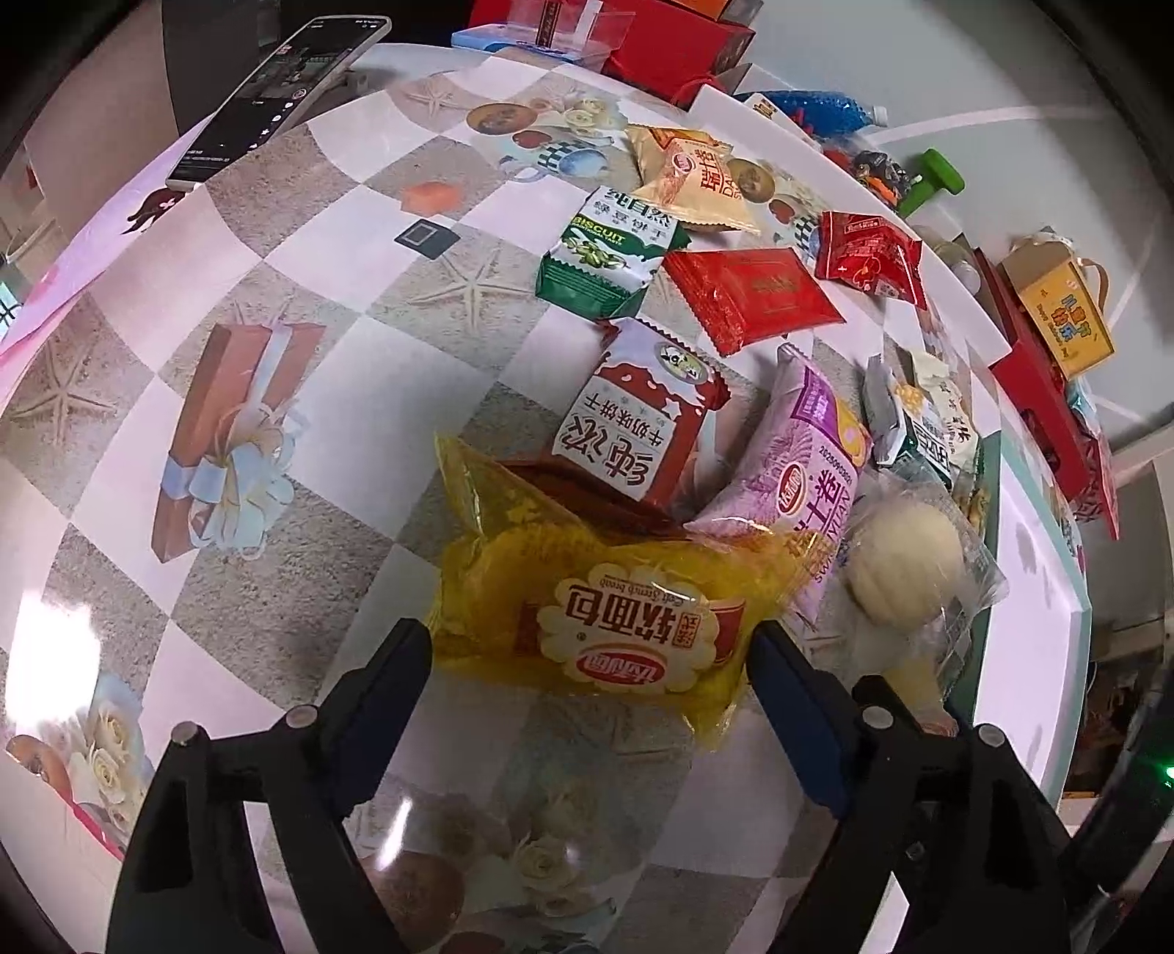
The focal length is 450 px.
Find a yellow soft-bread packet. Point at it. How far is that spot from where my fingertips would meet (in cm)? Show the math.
Where the fingertips would meet: at (584, 622), depth ≈ 13.1 cm
Yellow soft-bread packet: at (548, 604), depth ≈ 10.2 cm
Forward = object depth - fingertip depth = 10.2 - 13.1 = -2.9 cm
Right of the fingertips ≈ -0.8 cm
Down from the fingertips ≈ -1.2 cm
Straight-line distance = sqrt(forward^2 + right^2 + down^2) = sqrt((-2.9)^2 + (-0.8)^2 + (-1.2)^2) = 3.2 cm
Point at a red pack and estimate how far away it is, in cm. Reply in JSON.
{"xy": [866, 253], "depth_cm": 21.5}
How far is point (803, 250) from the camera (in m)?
0.244
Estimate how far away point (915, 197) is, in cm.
39.4
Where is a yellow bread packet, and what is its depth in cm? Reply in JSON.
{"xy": [687, 177], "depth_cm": 17.4}
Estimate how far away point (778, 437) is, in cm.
14.7
